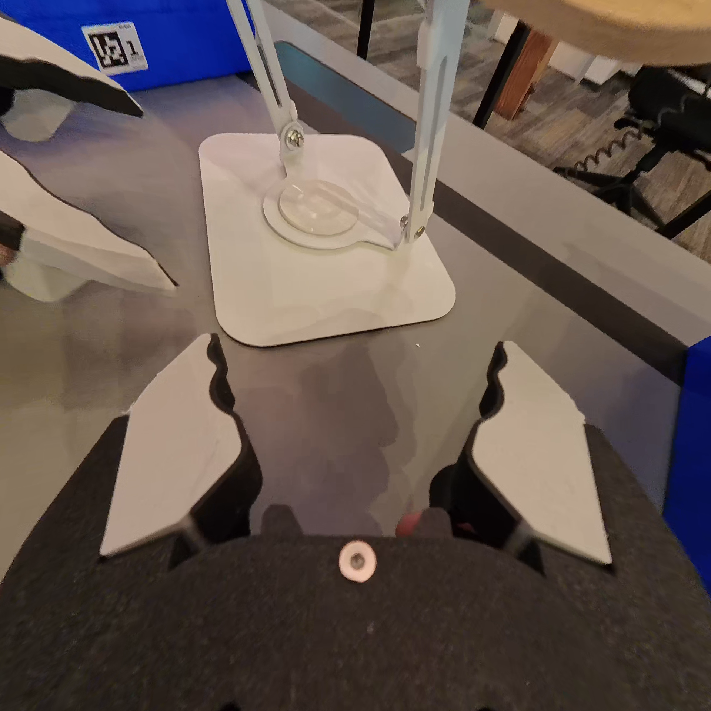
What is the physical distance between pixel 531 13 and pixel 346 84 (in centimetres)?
39.0

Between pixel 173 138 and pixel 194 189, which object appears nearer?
pixel 194 189

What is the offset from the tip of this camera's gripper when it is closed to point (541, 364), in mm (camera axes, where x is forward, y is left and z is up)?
(66, -129, -17)

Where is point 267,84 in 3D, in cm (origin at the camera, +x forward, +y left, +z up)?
(21.4, 6.3, 19.5)

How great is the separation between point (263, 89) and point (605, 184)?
6.704 ft

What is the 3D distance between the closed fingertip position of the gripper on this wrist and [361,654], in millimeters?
115

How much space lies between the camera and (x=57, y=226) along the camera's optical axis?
123mm

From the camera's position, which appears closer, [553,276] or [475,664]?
[475,664]

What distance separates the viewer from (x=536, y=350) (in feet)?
0.70

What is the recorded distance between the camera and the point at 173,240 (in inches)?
8.24

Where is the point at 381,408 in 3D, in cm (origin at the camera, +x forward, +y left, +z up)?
(17.5, -1.5, -3.1)

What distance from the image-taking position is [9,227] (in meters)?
0.11

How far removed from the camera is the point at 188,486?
0.06m

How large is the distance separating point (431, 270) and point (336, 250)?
0.244 ft

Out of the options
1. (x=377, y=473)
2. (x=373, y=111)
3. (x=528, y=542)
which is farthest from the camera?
(x=373, y=111)

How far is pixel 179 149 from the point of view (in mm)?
257

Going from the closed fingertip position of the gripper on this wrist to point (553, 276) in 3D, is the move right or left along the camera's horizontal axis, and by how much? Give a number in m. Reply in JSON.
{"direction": "right", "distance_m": 0.169}

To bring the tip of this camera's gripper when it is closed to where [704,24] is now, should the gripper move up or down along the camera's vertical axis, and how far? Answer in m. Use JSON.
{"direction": "up", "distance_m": 0.051}

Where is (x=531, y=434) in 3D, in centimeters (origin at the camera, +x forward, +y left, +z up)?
(7.7, -4.6, -2.0)

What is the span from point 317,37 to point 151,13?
257mm

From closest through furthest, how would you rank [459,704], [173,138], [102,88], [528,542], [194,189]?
[459,704]
[528,542]
[102,88]
[194,189]
[173,138]

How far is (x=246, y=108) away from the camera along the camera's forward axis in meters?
0.30

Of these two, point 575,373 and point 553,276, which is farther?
point 553,276

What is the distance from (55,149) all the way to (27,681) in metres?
0.34

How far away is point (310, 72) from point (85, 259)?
0.39 metres

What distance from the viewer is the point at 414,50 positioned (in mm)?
2408

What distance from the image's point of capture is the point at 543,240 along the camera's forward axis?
0.28 metres
